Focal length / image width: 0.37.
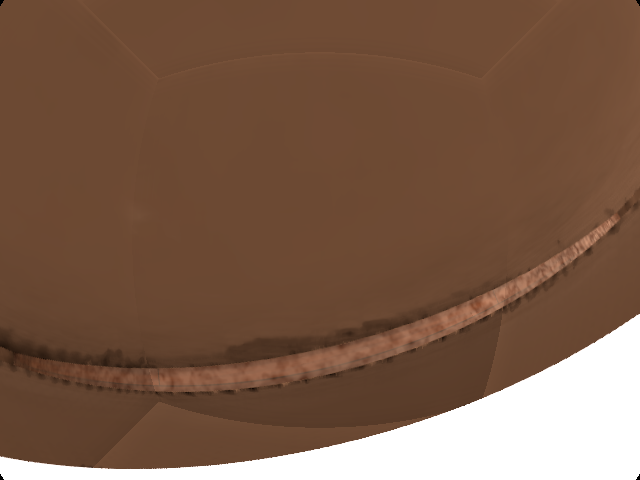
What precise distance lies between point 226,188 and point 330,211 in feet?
0.18

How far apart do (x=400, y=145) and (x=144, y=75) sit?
0.325 feet

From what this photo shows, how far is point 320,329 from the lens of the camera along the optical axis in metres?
0.38

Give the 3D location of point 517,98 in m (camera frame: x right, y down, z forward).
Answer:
(0.098, -0.070, 0.074)

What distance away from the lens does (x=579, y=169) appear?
5.69 inches

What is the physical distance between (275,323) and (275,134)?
0.25 m

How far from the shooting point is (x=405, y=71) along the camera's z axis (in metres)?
0.06

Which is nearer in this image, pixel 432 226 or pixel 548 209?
pixel 432 226

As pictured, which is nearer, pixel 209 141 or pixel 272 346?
pixel 209 141

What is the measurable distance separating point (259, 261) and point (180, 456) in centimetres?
13.9

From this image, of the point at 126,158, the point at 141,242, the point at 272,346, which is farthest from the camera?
the point at 272,346

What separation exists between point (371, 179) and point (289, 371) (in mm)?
642

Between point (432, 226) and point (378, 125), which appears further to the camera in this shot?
point (432, 226)

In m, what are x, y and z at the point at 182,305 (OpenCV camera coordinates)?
(-0.121, 0.058, 0.181)

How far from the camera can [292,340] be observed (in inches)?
16.44

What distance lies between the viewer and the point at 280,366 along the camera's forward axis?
1.989 ft

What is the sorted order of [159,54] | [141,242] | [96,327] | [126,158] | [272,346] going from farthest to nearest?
[272,346] > [96,327] > [141,242] > [126,158] > [159,54]

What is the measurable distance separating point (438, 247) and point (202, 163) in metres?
0.20

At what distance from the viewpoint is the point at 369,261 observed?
0.19 meters

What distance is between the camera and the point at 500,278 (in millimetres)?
547

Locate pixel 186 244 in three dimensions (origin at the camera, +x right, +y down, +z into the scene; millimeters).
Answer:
(-72, 2, 115)

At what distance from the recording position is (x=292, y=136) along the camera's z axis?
0.261 feet

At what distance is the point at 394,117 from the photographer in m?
0.08
